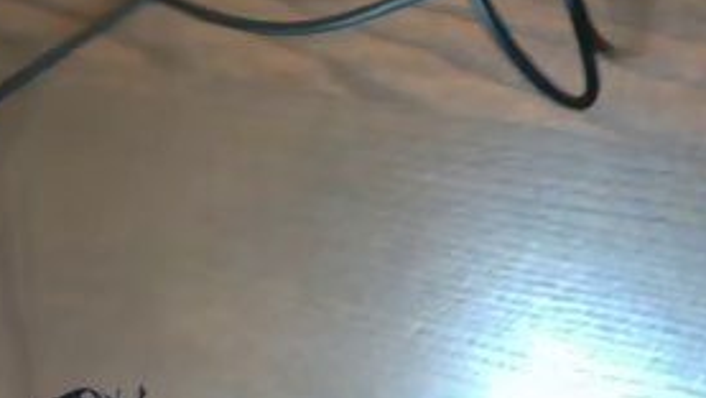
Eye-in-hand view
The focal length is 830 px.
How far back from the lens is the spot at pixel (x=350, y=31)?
Around 301 millimeters.
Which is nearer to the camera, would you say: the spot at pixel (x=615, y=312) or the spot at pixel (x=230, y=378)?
The spot at pixel (x=615, y=312).
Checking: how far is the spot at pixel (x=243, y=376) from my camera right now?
Around 354 millimeters.
